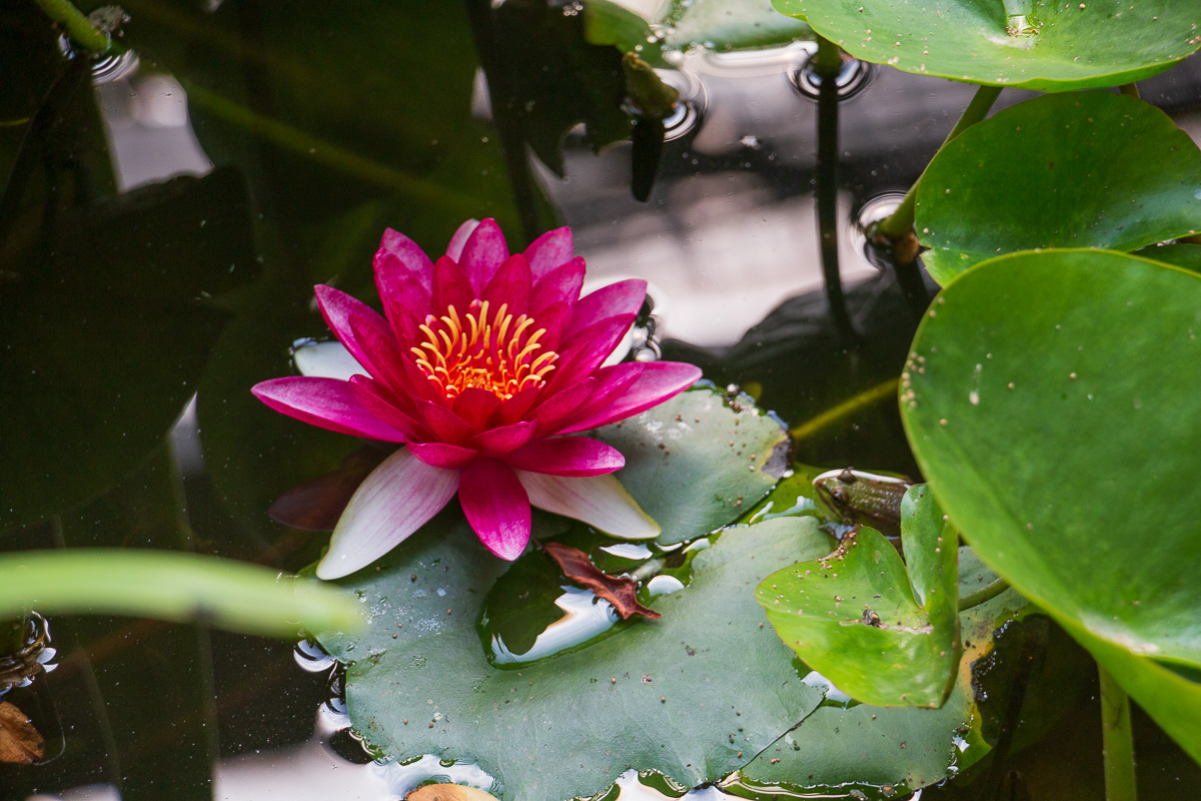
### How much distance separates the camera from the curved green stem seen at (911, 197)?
33.3 centimeters

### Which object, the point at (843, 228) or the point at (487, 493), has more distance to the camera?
the point at (843, 228)

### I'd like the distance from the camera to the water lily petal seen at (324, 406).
28.6 centimeters

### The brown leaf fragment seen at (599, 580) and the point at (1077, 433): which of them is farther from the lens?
the brown leaf fragment seen at (599, 580)

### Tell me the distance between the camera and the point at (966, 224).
27.3 centimeters

